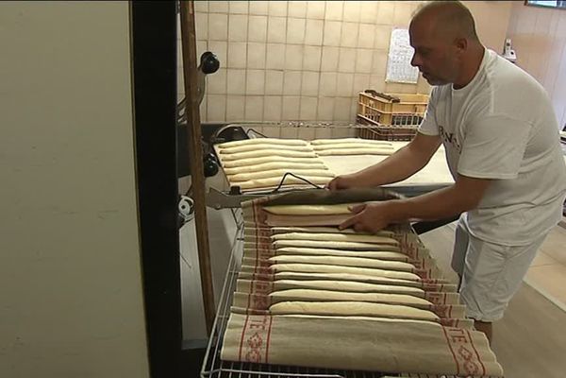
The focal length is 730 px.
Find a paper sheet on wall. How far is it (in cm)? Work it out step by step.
Position in the image: (401, 59)
Endpoints: (398, 28), (403, 82)
Apparent span = √((403 - 398)² + (82 - 28)²) = 54 px
True span ≈ 29.0 cm
Distance = focal length · true span / apparent span = 730 · 29.0 / 54 = 392.0 cm
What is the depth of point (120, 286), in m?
2.581
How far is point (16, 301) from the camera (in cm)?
258.9
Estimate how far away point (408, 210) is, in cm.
290.5
